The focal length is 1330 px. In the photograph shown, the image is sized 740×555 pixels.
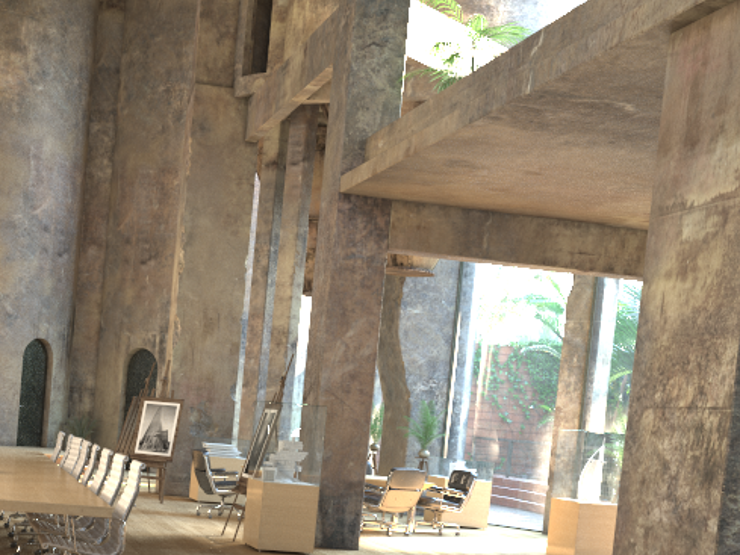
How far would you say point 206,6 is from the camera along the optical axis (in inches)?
857

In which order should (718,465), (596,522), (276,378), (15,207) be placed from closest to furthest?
(718,465)
(596,522)
(276,378)
(15,207)

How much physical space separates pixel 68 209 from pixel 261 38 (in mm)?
7205

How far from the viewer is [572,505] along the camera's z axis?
15.5 meters

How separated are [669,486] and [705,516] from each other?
427 mm

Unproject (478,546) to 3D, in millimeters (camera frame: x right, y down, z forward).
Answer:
(1383, 3349, 16609)

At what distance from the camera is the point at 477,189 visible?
46.1 ft

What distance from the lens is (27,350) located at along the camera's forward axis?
27354mm

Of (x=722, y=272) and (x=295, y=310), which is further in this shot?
(x=295, y=310)

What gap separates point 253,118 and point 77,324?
959 cm

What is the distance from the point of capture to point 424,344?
71.4ft

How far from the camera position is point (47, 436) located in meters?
27.6

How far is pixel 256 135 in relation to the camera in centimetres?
2116

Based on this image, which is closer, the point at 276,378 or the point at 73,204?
the point at 276,378

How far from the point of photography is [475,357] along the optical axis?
121 feet

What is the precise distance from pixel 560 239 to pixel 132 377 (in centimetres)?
1484

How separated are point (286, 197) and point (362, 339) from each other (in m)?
6.70

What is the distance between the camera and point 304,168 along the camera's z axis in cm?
2102

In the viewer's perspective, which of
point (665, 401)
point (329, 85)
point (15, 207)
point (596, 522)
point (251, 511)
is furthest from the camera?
point (15, 207)

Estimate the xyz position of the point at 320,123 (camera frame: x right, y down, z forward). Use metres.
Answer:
(-0.87, -2.53, 23.07)

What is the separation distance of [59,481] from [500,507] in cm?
2664

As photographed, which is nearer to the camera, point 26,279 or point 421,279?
point 421,279

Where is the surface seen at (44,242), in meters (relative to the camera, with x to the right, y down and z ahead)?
(-6.71, -0.76, 27.53)
